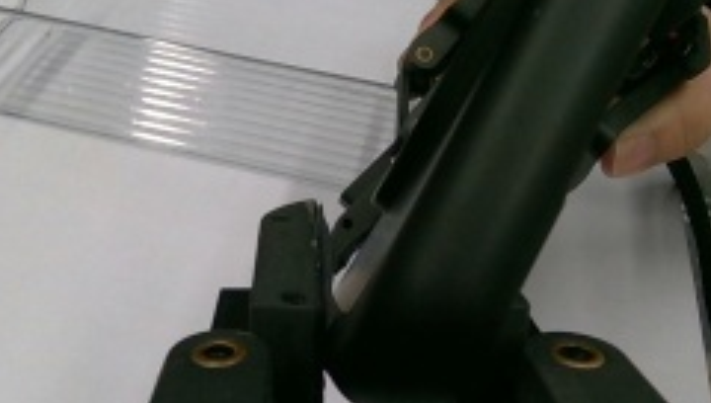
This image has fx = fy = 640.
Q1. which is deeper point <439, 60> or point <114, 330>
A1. point <114, 330>

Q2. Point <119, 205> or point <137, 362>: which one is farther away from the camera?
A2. point <119, 205>

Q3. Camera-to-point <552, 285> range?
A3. 328 mm

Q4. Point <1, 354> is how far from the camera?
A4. 262 mm

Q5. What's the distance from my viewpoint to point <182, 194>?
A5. 341 mm

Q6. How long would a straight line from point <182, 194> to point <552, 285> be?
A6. 198 mm

